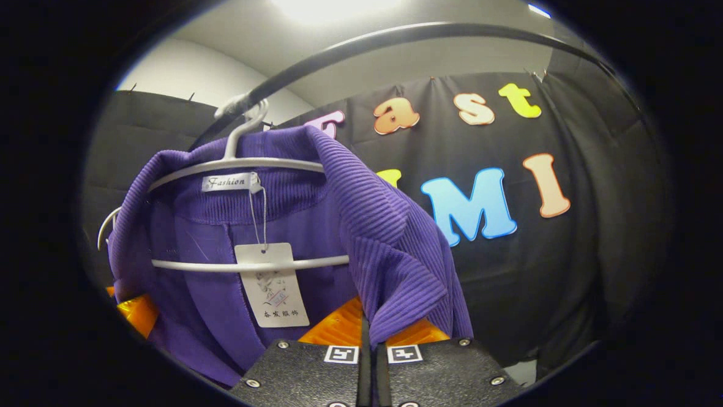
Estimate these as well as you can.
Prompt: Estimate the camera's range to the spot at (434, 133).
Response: about 76.9 cm

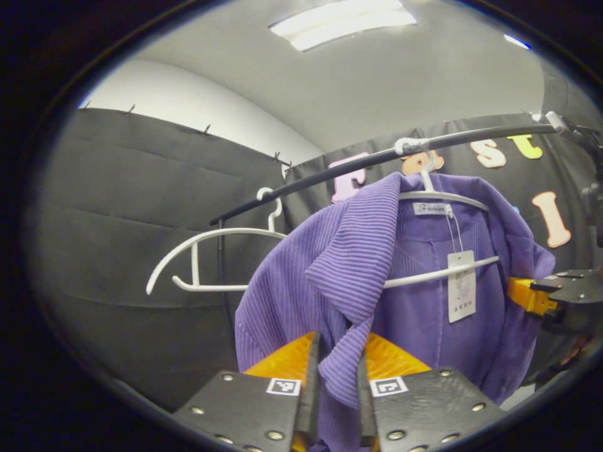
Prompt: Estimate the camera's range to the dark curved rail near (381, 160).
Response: about 24.4 cm

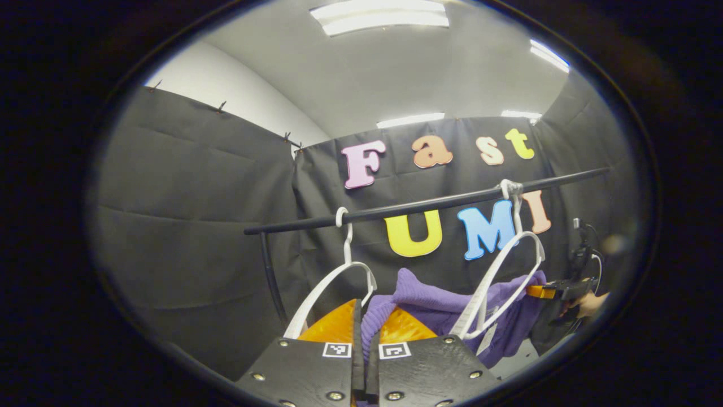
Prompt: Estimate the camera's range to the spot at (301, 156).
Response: about 122.0 cm

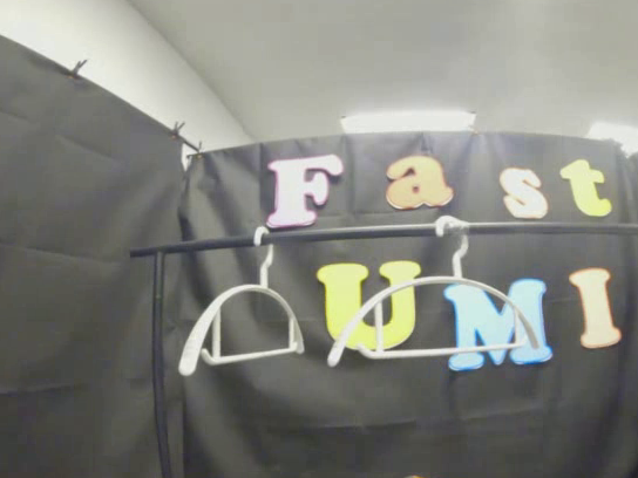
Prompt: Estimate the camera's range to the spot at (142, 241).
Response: about 120.2 cm

